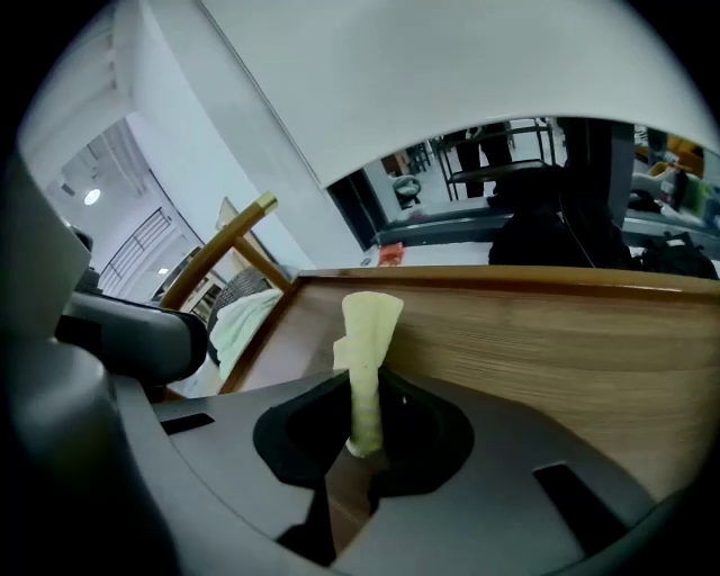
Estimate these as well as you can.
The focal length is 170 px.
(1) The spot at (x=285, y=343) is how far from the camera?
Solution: approximately 7.2 inches
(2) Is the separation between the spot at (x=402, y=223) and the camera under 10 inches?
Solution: no
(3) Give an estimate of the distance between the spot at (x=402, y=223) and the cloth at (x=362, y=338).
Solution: approximately 31.7 inches
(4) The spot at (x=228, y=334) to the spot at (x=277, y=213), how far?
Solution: approximately 19.9 inches
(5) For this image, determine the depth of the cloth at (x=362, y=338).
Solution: approximately 3.9 inches
